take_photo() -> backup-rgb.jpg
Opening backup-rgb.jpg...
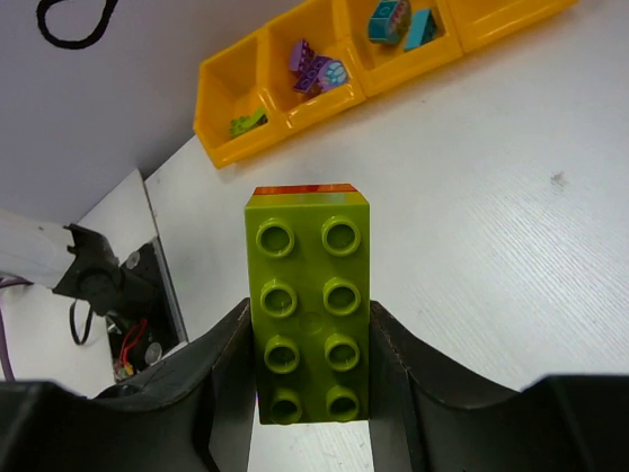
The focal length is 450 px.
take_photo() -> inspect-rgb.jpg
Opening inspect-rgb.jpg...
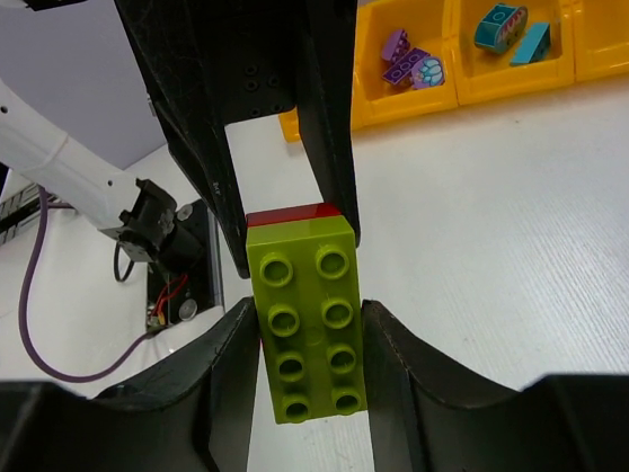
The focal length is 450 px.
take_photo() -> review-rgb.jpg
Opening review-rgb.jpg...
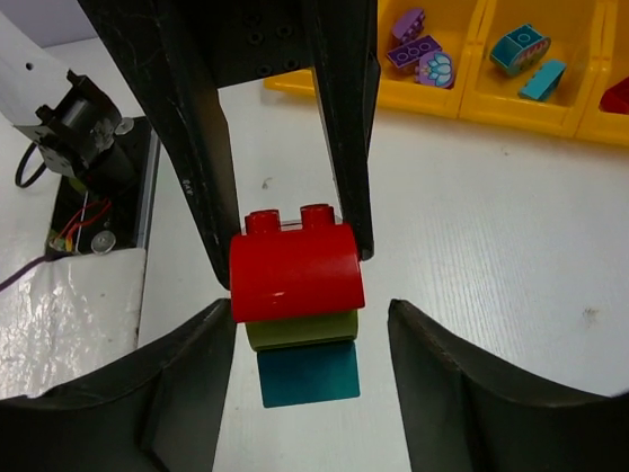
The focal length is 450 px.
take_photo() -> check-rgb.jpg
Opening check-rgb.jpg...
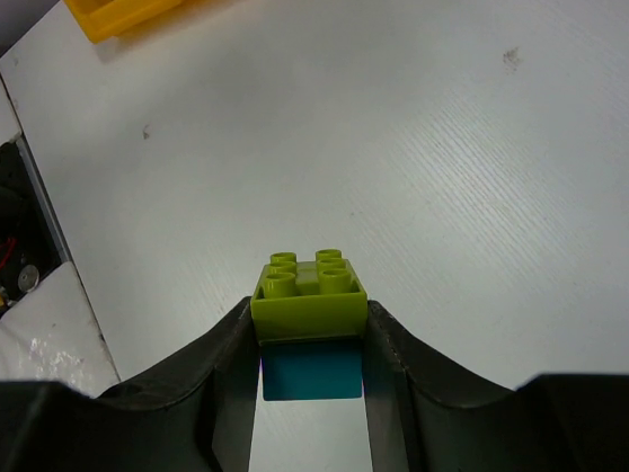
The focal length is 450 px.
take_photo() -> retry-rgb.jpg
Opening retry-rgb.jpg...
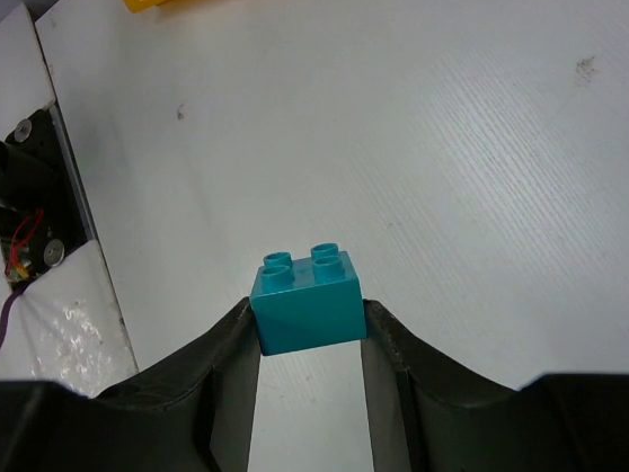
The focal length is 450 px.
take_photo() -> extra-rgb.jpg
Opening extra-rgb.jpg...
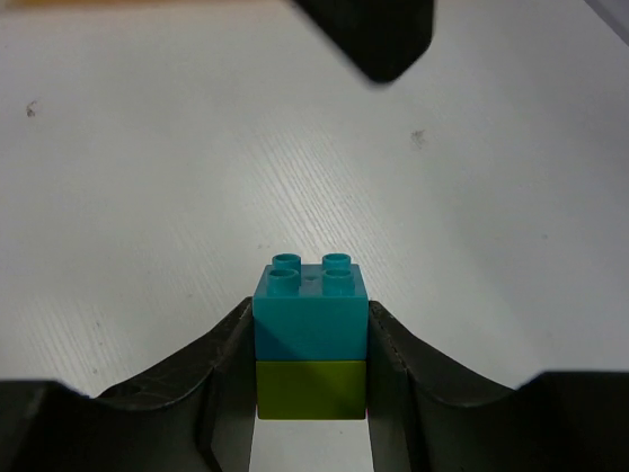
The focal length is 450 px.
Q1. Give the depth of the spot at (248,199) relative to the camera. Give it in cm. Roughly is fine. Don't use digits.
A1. Thirty-eight centimetres.

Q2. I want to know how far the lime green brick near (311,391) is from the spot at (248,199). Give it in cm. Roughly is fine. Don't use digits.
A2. Twenty-seven centimetres.

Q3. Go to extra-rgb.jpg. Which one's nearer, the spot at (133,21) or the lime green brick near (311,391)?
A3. The lime green brick near (311,391).

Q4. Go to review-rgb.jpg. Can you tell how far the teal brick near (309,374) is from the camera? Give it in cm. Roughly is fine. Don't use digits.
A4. Fourteen centimetres.

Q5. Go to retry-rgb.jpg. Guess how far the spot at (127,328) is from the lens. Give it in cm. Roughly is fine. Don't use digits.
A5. Forty-one centimetres.

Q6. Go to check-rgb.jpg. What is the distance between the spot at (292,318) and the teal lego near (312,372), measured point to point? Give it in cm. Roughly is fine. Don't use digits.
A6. Two centimetres.

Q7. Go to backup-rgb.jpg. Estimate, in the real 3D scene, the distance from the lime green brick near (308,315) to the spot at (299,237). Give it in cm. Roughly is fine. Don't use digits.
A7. Two centimetres.

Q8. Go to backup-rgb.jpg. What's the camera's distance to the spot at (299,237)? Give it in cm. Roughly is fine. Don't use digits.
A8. Eleven centimetres.

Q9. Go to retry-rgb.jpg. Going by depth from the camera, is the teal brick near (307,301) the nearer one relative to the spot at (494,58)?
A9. Yes.

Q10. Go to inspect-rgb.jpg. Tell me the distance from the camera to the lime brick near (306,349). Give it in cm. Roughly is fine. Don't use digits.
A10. Fourteen centimetres.

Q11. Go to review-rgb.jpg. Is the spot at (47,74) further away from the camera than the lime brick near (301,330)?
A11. Yes.

